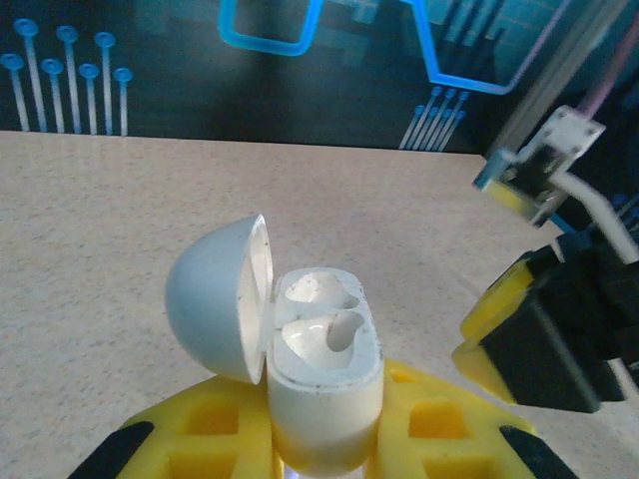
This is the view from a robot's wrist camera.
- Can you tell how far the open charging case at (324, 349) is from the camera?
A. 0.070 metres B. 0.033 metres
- A. 0.070 metres
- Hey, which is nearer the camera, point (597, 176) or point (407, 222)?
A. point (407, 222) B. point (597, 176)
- A. point (407, 222)
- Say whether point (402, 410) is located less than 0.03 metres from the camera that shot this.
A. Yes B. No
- B. No
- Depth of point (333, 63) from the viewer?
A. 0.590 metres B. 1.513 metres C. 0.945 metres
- A. 0.590 metres
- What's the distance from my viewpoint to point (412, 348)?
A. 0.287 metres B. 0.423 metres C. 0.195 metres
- B. 0.423 metres
